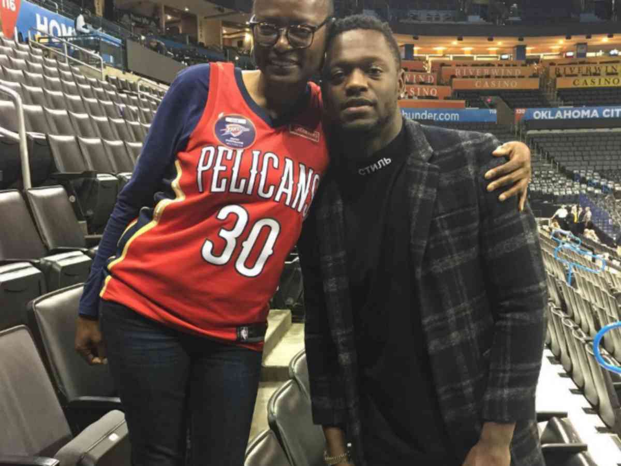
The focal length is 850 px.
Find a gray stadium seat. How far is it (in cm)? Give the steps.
Pixel: (68, 360)
Edges: (45, 295), (93, 420)
Apparent size = sqrt((93 - 45)**2 + (420 - 295)**2) = 134 px
Actual size ~ 35.1 cm
Distance from the camera = focal length * actual size / apparent size = 850 * 35.1 / 134 = 222.6 cm
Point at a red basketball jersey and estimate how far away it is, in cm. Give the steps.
Pixel: (221, 217)
Edges: (164, 322), (311, 83)
Apparent size = sqrt((311 - 164)**2 + (322 - 83)**2) = 281 px
Actual size ~ 57.5 cm
Distance from the camera = focal length * actual size / apparent size = 850 * 57.5 / 281 = 173.9 cm
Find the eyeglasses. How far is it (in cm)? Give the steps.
Pixel: (291, 31)
Edges: (252, 31), (325, 25)
Apparent size = sqrt((325 - 252)**2 + (31 - 25)**2) = 73 px
Actual size ~ 15.0 cm
Distance from the camera = focal length * actual size / apparent size = 850 * 15.0 / 73 = 174.7 cm
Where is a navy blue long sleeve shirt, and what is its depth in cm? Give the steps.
Pixel: (151, 169)
Edges: (80, 314), (203, 64)
Apparent size = sqrt((203 - 80)**2 + (314 - 64)**2) = 279 px
Actual size ~ 58.5 cm
Distance from the camera = focal length * actual size / apparent size = 850 * 58.5 / 279 = 178.2 cm
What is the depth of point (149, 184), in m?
1.798
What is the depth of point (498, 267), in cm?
171.0
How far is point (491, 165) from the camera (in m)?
1.736
